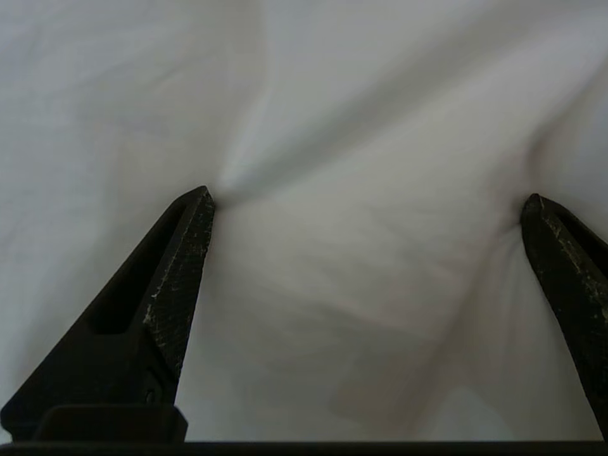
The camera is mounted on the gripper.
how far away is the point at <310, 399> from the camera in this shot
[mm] 128 mm.
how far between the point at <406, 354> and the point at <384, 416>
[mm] 22 mm.
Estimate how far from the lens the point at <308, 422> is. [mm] 130 mm.
